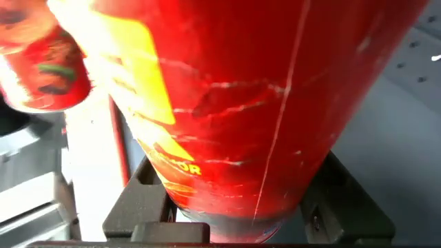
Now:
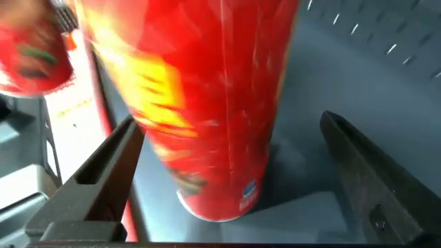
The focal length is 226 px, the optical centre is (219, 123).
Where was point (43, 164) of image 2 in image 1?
[57, 172]
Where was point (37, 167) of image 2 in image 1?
[54, 176]
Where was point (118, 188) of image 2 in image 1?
on the gripper
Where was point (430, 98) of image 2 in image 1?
out of view
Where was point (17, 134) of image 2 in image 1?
[34, 140]
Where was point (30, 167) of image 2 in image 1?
[47, 175]
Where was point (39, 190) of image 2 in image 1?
[54, 198]
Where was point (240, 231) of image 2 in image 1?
out of view
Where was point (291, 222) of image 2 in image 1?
out of view
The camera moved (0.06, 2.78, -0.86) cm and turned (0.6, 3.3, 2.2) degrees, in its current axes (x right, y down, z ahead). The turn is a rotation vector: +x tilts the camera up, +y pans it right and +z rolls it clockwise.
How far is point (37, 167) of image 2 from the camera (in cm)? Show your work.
In image 1: (54, 176)
Lens distortion: small
With the camera's turn undone = (54, 176) rotated by (-0.6, -3.3, -2.2) degrees = (35, 188)
Parallax in y = 188 - 167 = 21 px
Pixels from centre = 188 - 123 = 65 px
Depth = (focal length * move down - pixels from centre * move ahead) / parallax = (226 * 2.78 - 65 * (-0.86)) / 21 = (628.28 - (-55.9)) / 21 = 684.18 / 21 = 32.6 cm
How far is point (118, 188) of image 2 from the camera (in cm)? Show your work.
In image 1: it moves with the camera, so can't triangulate
Depth ~ 8.6 cm
